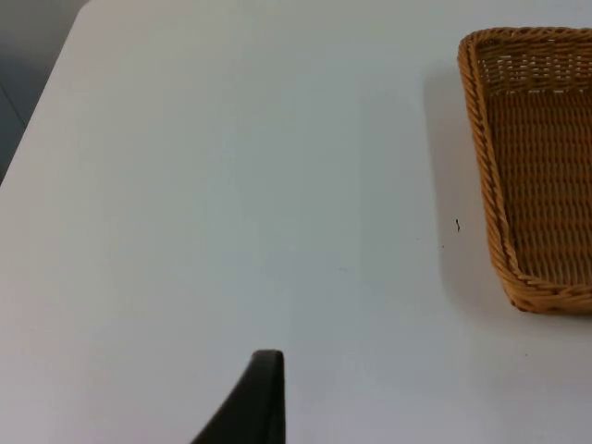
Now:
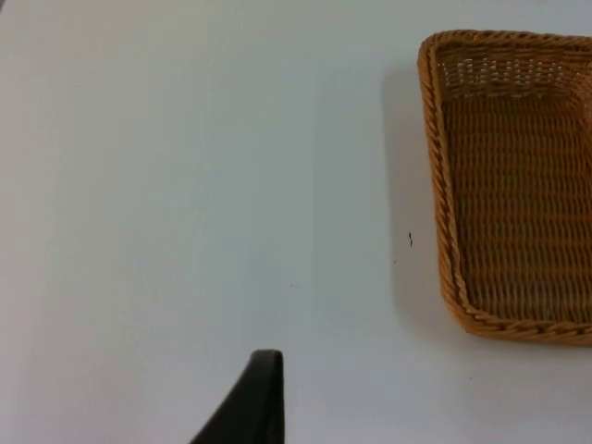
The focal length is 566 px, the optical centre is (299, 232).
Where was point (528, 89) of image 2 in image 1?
[569, 84]
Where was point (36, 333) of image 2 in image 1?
[99, 314]
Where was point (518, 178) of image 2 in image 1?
[564, 165]
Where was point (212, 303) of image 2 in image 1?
[264, 286]
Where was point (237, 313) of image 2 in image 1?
[288, 294]
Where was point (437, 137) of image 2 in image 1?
[480, 121]
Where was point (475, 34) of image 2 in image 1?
[512, 32]
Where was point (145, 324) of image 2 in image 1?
[201, 305]
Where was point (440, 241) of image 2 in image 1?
[488, 215]
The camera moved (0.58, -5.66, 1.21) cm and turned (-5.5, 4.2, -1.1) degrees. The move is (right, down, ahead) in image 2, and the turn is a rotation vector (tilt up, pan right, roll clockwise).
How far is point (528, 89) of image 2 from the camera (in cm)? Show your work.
Match in image 1: (569, 84)
Lens distortion: small
Corrected for the turn = (569, 84) rotated by (5.5, -4.2, 1.1) degrees = (530, 35)
Parallax in y = 35 - 89 = -54 px
Pixels from centre = 35 - 232 = -197 px
Depth = (focal length * move down - pixels from centre * move ahead) / parallax = (566 * (-5.66) - (-197) * 1.21) / (-54) = (-3203.56 - (-238.37)) / (-54) = -2965.19 / (-54) = 54.9 cm
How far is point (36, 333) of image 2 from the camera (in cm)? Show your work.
Match in image 1: (99, 314)
Lens distortion: small
Corrected for the turn = (99, 314) rotated by (5.5, -4.2, 1.1) degrees = (52, 256)
Parallax in y = 256 - 333 = -77 px
Pixels from centre = 256 - 232 = 24 px
Depth = (focal length * move down - pixels from centre * move ahead) / parallax = (566 * (-5.66) - 24 * 1.21) / (-77) = (-3203.56 - 29.04) / (-77) = -3232.6 / (-77) = 42.0 cm
